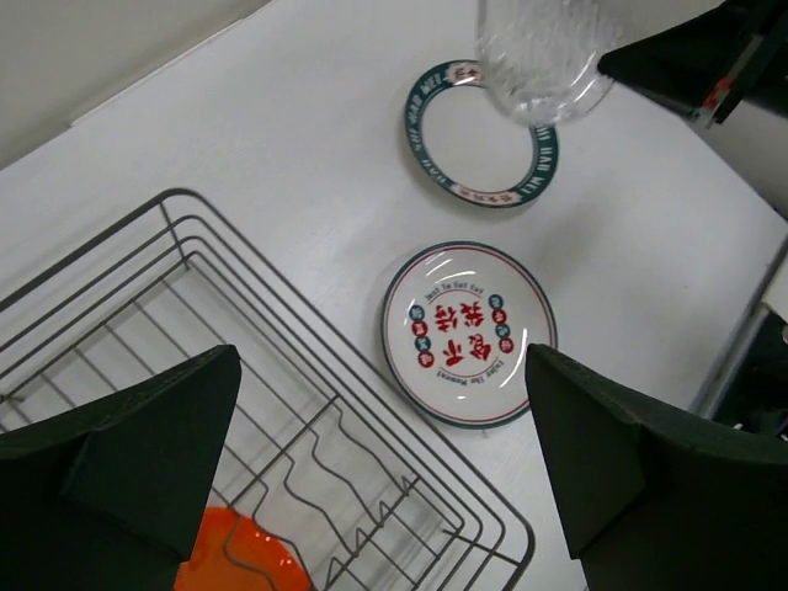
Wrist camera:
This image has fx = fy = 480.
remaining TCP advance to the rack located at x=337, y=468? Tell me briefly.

Around 3.3 inches to go.

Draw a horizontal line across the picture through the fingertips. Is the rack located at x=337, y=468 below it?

Yes.

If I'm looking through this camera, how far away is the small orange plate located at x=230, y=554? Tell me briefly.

Maybe 15.3 inches.

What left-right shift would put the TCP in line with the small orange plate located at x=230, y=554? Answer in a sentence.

It's 5.1 inches to the left.

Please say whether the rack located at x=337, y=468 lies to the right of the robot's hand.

no

